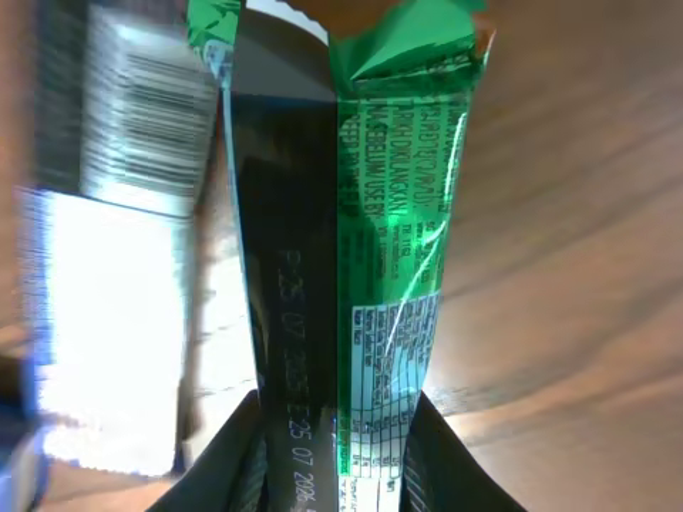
Of the spot at pixel 125,78 and the spot at pixel 545,185, is the latter farther from the camera? Return a boolean.
Answer:
True
Order the spot at pixel 575,141 and the spot at pixel 363,219 by distance to the camera: which is closest?
Answer:
The spot at pixel 363,219.
Let me know the depth of the spot at pixel 123,458. Answer in centimeters.
Answer:
11.6 cm.
What's the distance from my viewpoint to the spot at pixel 576,447, in centimeters?
Answer:
13.7 cm.
